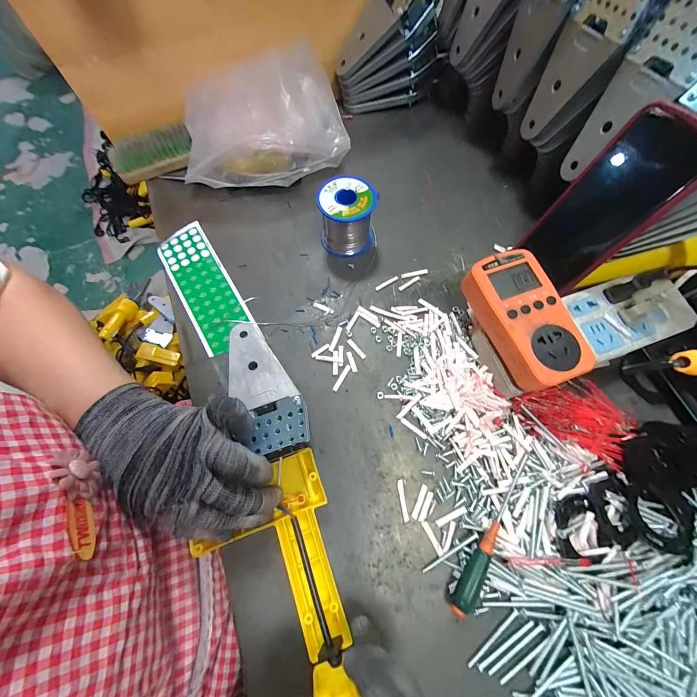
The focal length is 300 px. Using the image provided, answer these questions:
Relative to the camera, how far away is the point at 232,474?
207 millimetres

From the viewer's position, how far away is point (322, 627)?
23.1 cm

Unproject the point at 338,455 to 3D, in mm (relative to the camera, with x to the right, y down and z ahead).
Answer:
(-9, 106, 296)

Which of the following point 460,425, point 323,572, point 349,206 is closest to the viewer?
point 323,572

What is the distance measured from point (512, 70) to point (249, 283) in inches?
15.77

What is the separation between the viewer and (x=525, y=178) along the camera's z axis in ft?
1.39

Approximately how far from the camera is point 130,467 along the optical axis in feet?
0.72

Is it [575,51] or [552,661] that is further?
[575,51]

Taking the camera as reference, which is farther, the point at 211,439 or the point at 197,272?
the point at 197,272

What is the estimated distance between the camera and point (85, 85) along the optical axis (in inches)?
14.22

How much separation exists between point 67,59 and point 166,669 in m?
0.59

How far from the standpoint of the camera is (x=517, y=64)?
0.35 meters

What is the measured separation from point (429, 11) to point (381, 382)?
1.581 ft

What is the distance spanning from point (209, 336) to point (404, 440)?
0.24 m

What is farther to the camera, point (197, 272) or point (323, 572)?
point (197, 272)

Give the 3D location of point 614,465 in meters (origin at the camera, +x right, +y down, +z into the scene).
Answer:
(0.250, 0.110, 0.284)

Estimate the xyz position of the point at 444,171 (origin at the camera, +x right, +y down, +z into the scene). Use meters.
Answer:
(0.140, -0.258, 0.440)

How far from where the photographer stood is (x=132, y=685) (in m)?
0.19

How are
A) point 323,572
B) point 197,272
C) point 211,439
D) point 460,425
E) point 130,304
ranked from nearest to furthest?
point 211,439, point 323,572, point 460,425, point 197,272, point 130,304

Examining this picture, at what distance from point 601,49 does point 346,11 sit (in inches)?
20.11

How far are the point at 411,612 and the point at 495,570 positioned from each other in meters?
0.08

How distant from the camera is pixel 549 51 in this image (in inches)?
12.90

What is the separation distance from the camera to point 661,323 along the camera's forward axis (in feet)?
1.03
